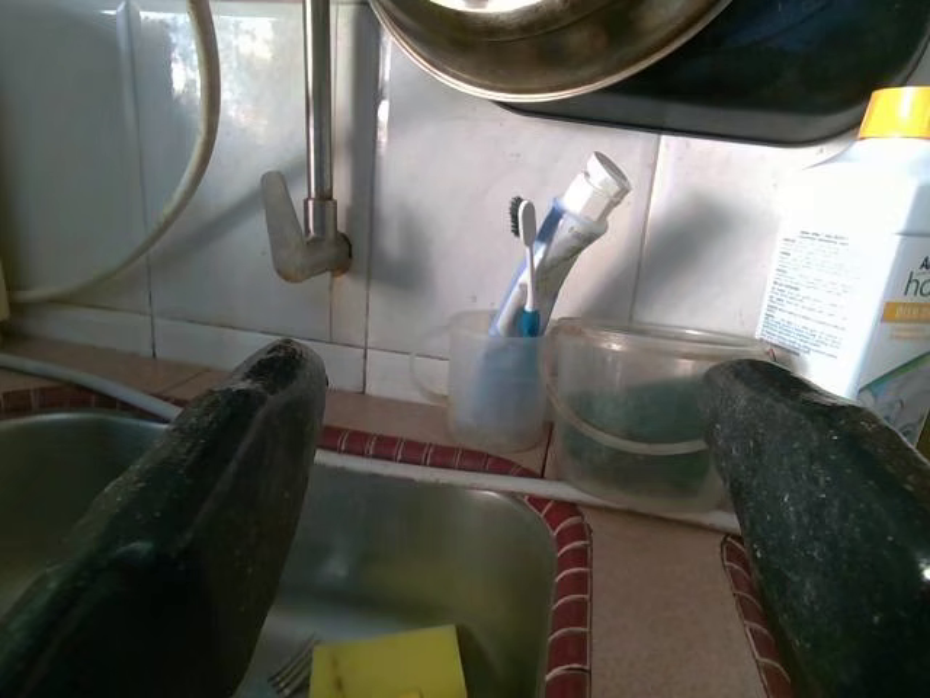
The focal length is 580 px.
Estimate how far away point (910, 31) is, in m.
0.289
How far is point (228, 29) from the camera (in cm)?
41.1
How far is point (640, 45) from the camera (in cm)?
30.3
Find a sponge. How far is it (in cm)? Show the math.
Location: (417, 662)
Edge pixels: (313, 661), (459, 661)
Size in pixels = 459 - 313 = 146 px
True size ≈ 9.3 cm
Depth = focal length · true size / size in pixels = 580 · 9.3 / 146 = 36.9 cm
